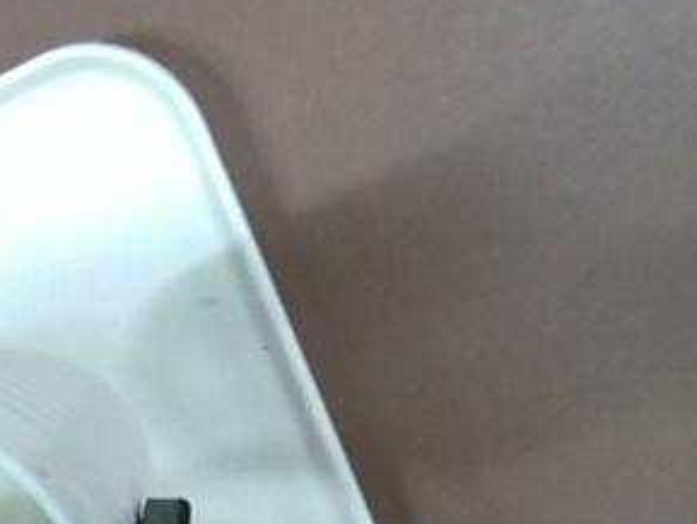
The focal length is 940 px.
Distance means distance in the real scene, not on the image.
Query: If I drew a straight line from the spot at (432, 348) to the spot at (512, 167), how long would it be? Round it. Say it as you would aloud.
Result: five centimetres
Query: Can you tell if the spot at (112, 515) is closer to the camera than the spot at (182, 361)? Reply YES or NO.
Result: YES
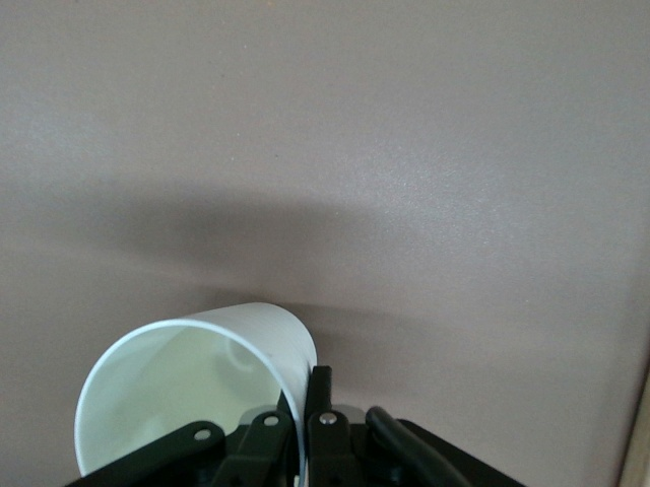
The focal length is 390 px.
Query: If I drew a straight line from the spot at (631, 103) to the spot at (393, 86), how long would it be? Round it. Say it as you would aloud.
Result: twelve centimetres
